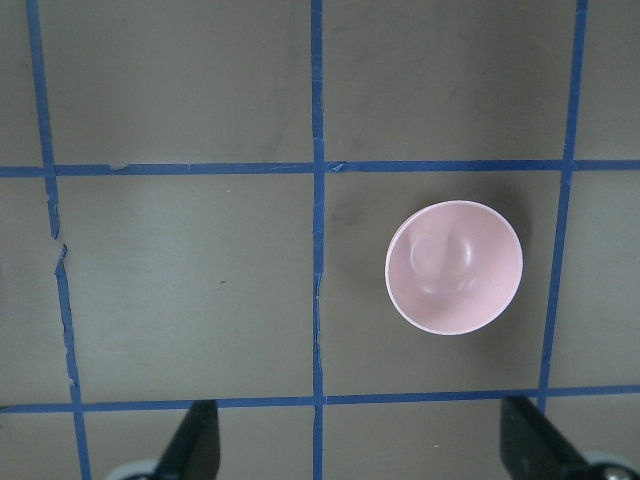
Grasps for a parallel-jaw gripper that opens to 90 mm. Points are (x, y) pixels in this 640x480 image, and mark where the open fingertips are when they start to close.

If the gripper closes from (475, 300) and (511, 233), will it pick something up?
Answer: No

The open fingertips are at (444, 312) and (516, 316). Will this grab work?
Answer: No

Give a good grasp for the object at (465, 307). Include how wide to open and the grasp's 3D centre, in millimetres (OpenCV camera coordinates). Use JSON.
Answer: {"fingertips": [[457, 260], [529, 273]], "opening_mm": 70, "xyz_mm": [159, 24, 429]}

